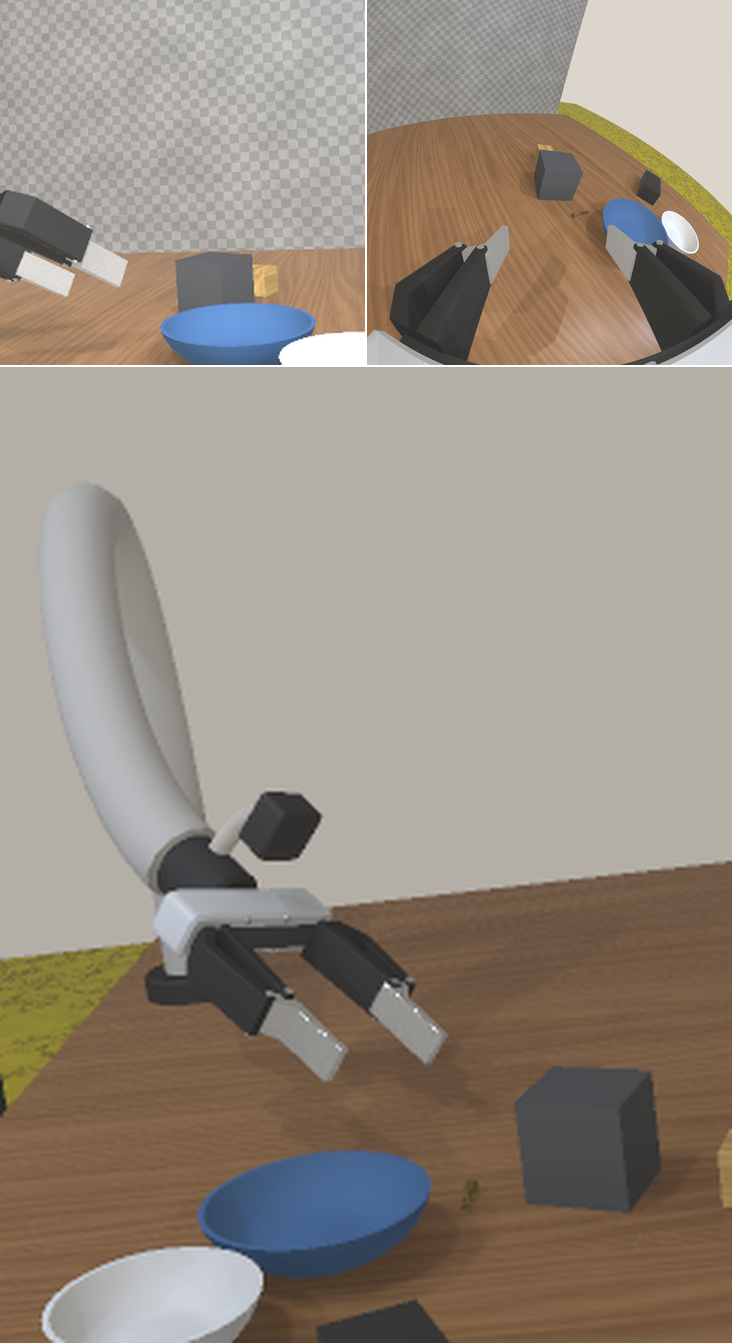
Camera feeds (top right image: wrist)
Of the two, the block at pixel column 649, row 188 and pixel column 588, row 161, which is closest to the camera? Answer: the block at pixel column 649, row 188
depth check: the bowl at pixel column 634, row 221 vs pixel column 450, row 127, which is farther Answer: pixel column 450, row 127
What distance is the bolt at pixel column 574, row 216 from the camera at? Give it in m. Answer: 0.223m
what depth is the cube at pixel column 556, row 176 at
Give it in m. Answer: 0.218m
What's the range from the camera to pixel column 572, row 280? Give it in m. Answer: 0.155m
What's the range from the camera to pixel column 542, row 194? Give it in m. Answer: 0.235m
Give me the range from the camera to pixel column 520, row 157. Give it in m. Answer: 0.319m
